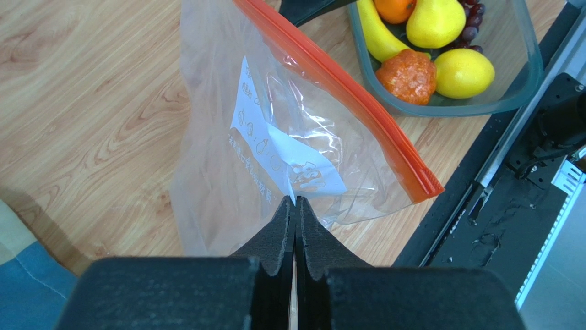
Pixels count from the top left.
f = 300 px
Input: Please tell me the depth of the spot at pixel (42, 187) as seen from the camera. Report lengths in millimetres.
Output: 354
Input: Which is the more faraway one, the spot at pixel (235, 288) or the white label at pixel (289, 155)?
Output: white label at pixel (289, 155)
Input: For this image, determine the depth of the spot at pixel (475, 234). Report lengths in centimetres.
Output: 40.4
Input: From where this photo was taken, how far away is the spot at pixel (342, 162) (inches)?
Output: 4.9
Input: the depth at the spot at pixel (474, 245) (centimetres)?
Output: 40.0
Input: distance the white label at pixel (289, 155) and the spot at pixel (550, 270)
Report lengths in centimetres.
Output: 47.0
